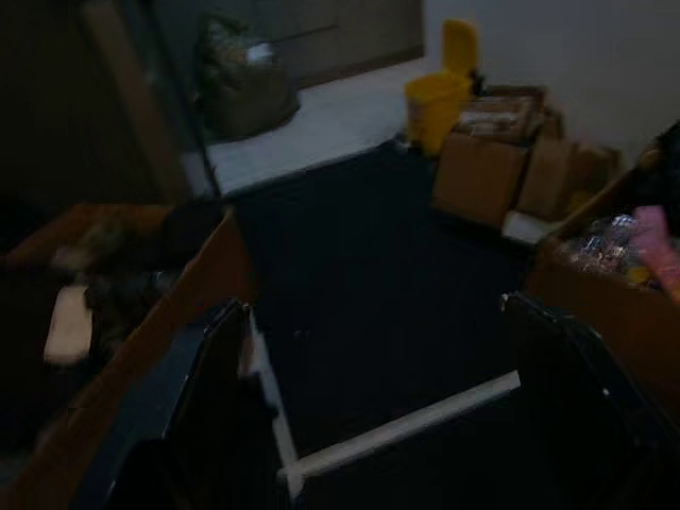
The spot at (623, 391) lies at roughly 72 mm from the camera.
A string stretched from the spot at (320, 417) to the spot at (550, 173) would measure 835 mm.
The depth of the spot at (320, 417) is 978 mm.
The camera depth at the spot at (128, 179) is 848 mm.
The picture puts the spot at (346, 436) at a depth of 935 mm.
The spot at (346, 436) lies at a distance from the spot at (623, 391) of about 939 mm.
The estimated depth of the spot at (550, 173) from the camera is 1125 mm.
